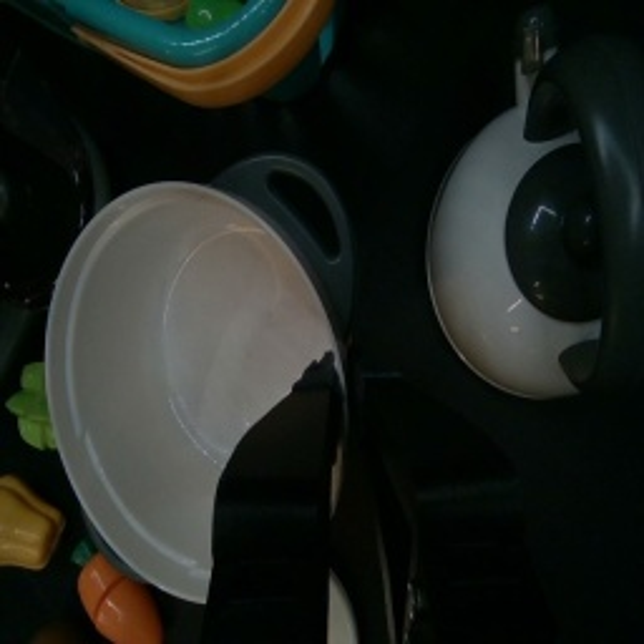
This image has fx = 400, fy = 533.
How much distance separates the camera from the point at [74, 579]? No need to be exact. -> 30 cm
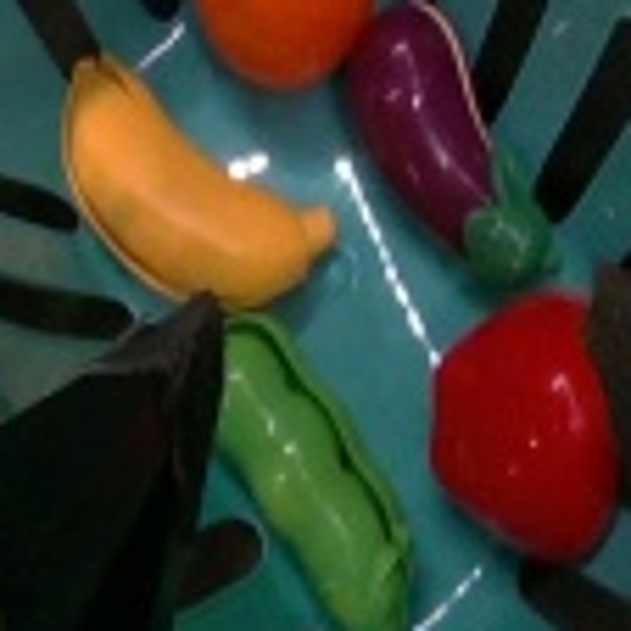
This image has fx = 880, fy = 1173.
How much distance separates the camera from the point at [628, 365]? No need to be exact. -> 13 cm
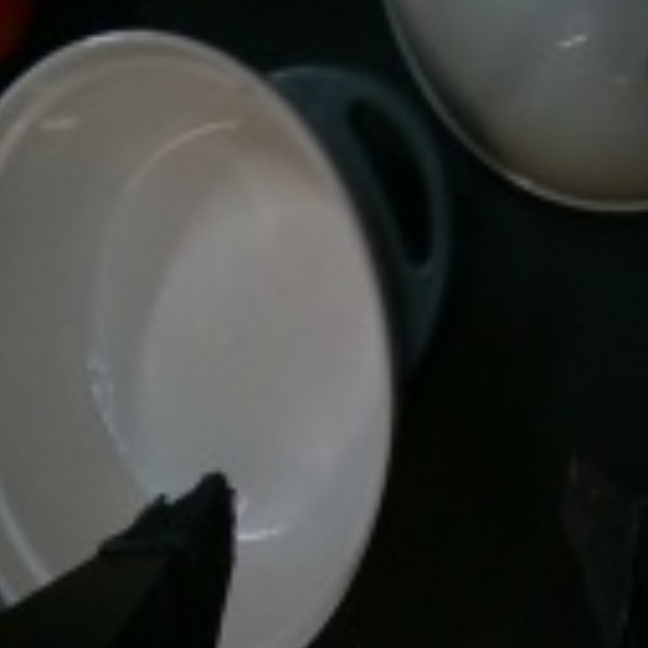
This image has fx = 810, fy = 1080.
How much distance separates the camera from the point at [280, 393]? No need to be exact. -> 21 cm
